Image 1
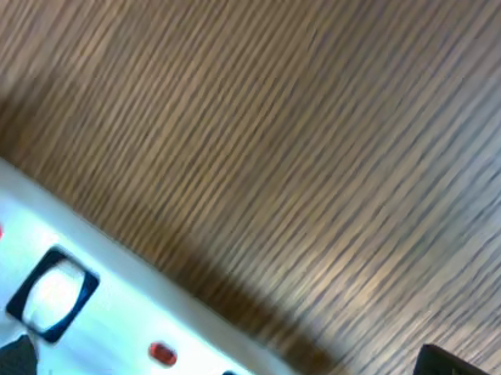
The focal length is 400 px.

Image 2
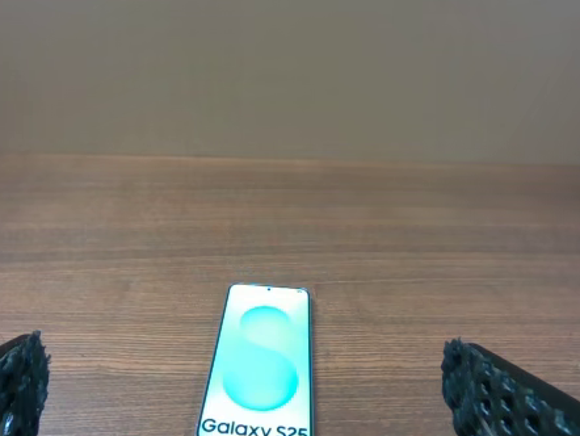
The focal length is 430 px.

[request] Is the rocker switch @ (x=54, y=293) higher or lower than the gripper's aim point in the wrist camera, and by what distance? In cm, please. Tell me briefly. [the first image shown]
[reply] About 1.3 cm up.
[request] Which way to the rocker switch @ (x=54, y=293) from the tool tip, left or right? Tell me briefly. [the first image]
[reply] The answer is left.
